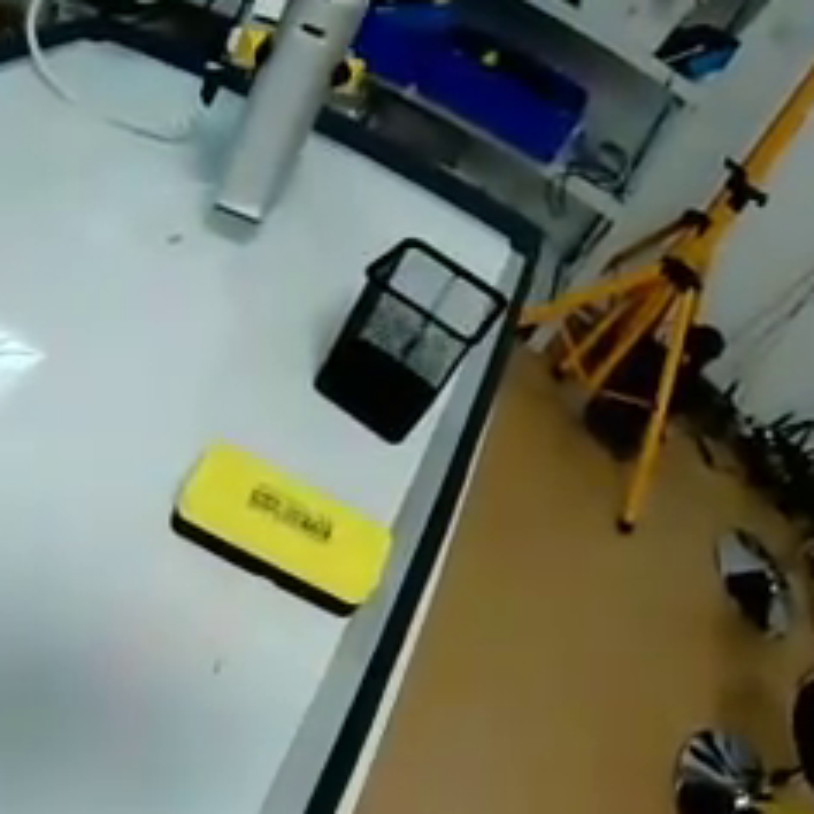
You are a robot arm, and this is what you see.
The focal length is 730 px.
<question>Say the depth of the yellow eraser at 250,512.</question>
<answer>14.4 inches</answer>
